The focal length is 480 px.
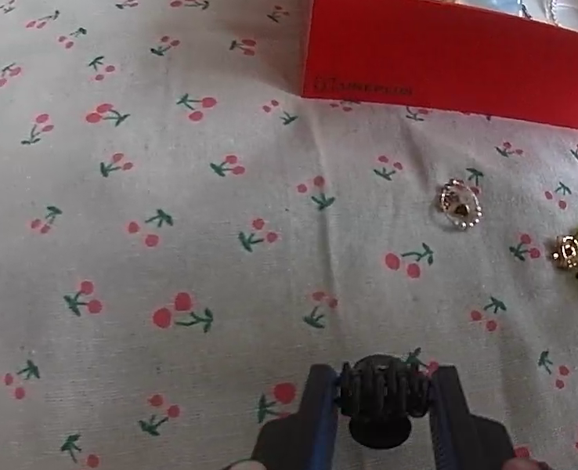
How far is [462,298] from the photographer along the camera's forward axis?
0.502 ft

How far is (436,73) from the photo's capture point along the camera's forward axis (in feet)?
0.584

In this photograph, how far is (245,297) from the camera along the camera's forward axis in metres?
0.147

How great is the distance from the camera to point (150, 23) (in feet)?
0.661

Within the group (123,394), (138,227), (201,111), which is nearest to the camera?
(123,394)

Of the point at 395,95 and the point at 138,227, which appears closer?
the point at 138,227

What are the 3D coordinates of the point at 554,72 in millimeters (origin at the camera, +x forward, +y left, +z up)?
(168, -106, 69)

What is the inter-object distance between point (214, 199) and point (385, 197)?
60 mm

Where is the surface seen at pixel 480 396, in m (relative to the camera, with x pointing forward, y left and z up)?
(0.135, -0.058, -0.050)

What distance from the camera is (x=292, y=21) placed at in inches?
8.37

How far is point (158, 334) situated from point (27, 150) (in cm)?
9.2

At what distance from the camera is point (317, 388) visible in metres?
0.108

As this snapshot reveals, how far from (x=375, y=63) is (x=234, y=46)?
6.3 cm

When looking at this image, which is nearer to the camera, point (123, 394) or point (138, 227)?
point (123, 394)

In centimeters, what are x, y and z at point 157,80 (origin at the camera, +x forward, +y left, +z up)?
(18.4, 5.5, 6.2)

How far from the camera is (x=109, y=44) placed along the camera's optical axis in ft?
0.638

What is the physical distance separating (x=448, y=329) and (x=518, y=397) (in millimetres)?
33

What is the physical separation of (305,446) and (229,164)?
0.107 m

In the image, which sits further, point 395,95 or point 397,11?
point 395,95

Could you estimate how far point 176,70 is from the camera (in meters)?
0.188

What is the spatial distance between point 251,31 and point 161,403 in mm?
158

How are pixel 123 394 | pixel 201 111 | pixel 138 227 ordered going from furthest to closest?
pixel 201 111 > pixel 138 227 > pixel 123 394

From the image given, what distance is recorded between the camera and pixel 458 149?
182 millimetres
